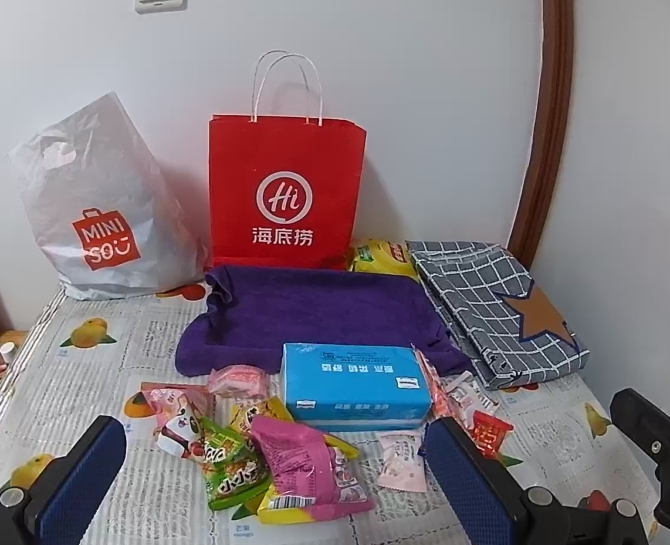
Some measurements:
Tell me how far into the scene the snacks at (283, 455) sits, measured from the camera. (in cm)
27.0

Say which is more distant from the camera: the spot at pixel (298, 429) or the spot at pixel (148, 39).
spot at pixel (148, 39)

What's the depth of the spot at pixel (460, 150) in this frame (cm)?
69.7

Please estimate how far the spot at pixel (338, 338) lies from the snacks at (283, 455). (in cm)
24.1

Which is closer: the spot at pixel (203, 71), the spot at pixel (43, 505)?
spot at pixel (43, 505)

